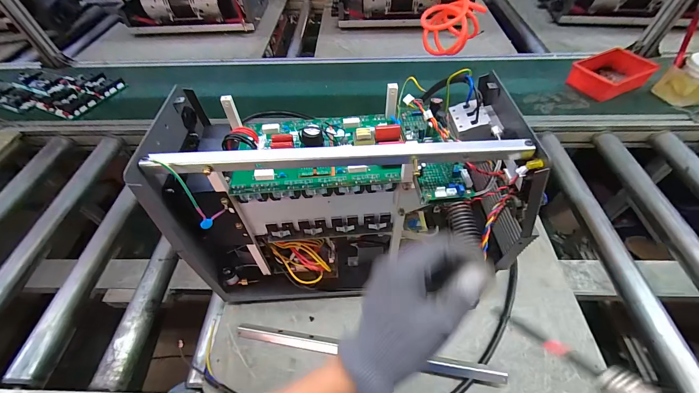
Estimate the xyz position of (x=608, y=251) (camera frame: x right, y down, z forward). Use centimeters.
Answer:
(50.6, 10.8, 57.9)

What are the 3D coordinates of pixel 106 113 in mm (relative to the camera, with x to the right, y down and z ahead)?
(-736, -252, 898)

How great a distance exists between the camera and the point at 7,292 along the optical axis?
0.582 metres

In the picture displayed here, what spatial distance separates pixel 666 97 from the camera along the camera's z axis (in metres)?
0.808

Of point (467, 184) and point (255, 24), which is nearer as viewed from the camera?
point (467, 184)

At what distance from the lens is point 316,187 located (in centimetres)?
35.0

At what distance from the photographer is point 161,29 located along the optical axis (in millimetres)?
1171

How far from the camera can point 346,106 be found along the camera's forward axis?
0.896m

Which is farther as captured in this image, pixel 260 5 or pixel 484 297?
pixel 260 5

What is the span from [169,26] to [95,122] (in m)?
0.532

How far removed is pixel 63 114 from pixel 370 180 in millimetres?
1003

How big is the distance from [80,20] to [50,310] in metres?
1.387

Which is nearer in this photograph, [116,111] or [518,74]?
[116,111]

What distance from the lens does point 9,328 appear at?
1.918 ft

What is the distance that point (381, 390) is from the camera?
0.716ft

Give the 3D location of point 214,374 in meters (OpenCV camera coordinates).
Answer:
(-0.204, 0.270, 0.449)

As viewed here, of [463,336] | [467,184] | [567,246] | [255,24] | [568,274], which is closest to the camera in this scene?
[467,184]

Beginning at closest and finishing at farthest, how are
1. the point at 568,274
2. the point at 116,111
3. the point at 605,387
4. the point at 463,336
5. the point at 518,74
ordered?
the point at 605,387, the point at 463,336, the point at 568,274, the point at 116,111, the point at 518,74

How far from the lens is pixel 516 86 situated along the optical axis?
3.100 feet

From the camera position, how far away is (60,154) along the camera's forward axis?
0.825m

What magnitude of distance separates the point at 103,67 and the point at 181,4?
0.368 metres

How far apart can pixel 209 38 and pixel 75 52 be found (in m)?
0.476

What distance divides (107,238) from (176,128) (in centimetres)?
42.4
